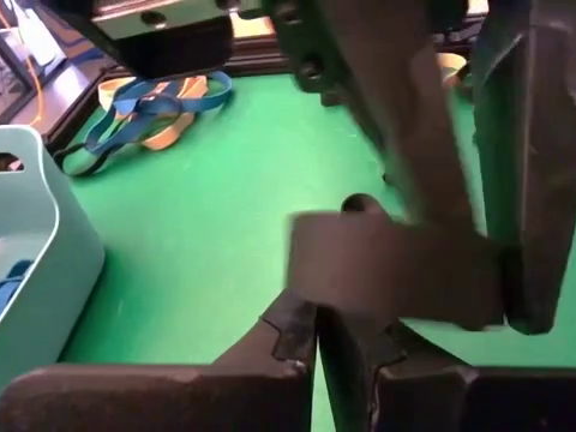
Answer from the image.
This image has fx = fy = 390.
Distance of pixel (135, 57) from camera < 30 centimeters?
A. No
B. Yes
B

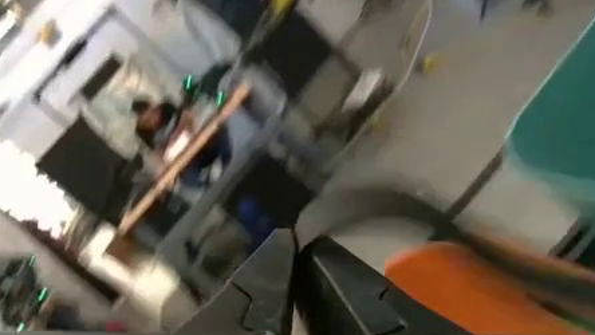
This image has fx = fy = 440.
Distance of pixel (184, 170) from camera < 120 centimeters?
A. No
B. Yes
A

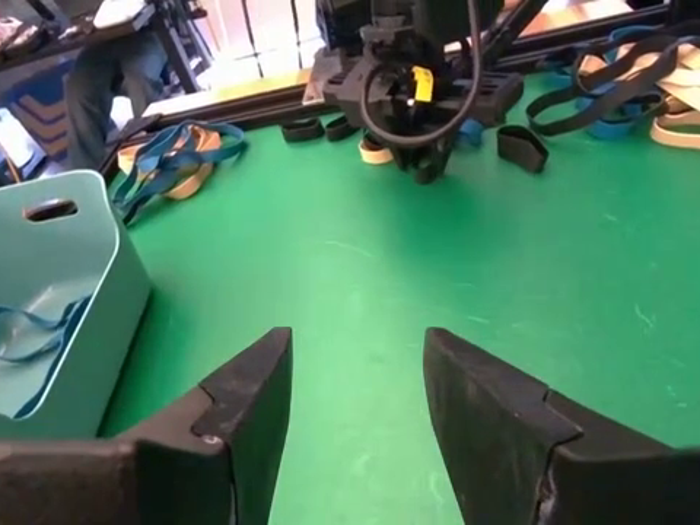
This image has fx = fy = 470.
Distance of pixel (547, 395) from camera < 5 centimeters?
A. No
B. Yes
A

